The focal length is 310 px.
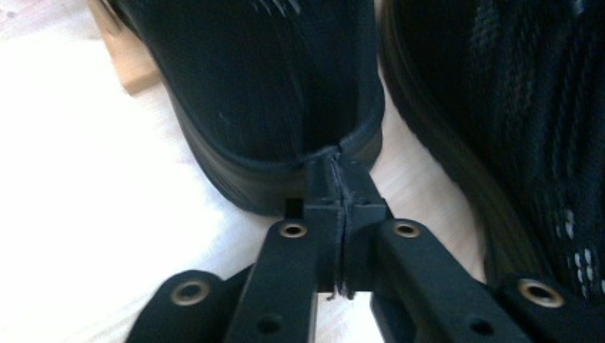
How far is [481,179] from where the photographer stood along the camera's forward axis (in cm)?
12.9

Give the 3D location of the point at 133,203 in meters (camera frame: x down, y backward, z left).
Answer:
(0.015, -0.150, 0.082)

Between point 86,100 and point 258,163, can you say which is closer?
point 258,163

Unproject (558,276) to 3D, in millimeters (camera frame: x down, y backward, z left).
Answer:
(34, -99, -83)

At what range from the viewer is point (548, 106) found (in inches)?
3.79

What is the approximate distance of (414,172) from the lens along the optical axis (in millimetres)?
157

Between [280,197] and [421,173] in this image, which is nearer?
[280,197]

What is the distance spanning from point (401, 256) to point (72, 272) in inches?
5.75

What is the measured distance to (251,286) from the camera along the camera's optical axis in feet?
0.186

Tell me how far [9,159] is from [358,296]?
187mm

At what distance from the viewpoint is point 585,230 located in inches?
3.50

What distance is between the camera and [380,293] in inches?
3.07

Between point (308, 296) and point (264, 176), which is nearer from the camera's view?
point (308, 296)

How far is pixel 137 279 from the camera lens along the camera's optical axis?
0.448ft

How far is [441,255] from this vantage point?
6.6 cm

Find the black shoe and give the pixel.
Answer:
(278, 92)

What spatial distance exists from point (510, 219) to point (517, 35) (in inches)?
2.61

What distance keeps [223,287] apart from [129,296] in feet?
0.327
